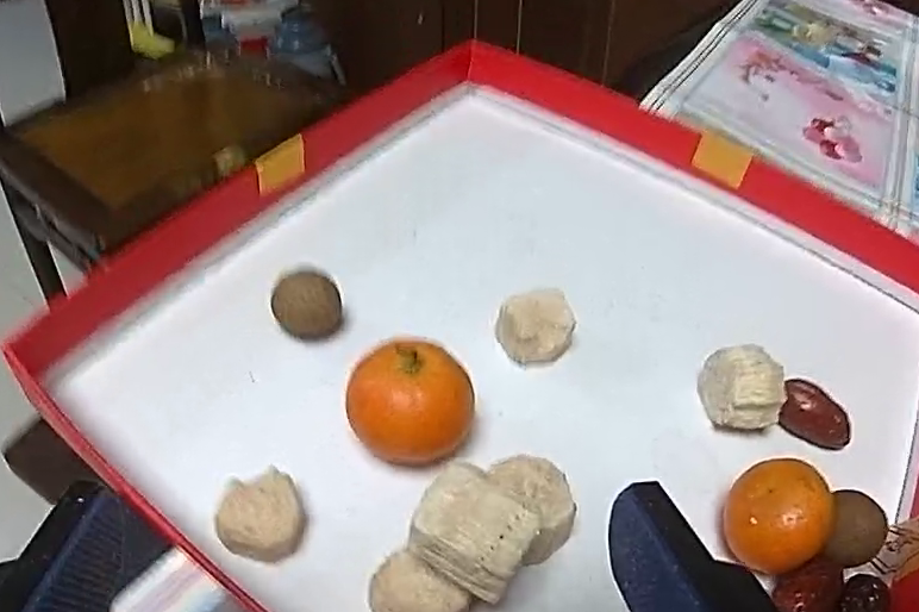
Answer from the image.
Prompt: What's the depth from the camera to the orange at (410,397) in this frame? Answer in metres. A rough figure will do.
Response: 0.19 m, roughly.

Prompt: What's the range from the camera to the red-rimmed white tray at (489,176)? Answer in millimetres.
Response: Around 305 mm.

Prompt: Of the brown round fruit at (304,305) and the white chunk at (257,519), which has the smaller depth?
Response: Should be the white chunk.

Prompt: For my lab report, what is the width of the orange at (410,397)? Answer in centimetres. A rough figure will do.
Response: 3 cm

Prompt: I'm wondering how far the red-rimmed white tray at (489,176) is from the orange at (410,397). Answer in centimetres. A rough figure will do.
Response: approx 15 cm

